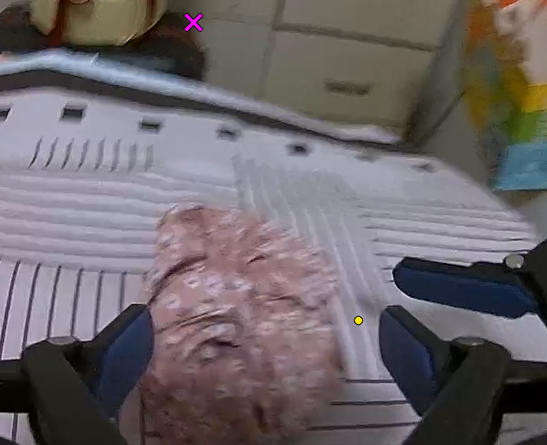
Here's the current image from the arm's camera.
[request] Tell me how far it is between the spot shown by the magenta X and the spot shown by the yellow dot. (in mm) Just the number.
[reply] 764
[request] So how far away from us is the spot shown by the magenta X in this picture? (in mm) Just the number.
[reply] 879
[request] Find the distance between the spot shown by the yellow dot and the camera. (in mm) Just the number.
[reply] 254
